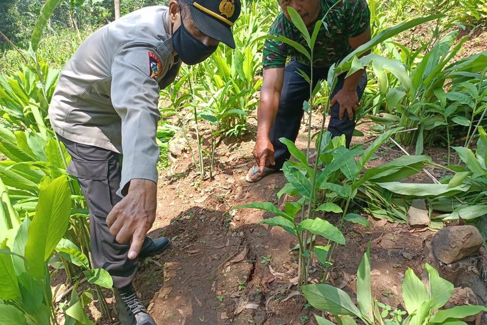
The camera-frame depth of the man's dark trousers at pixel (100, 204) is 168.2 cm.
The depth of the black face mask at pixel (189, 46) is 153.8 cm.
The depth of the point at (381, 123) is 258.7 cm.
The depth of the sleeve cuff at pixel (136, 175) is 124.3 cm.
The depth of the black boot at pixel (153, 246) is 206.3 cm.
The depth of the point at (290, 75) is 239.7 cm.
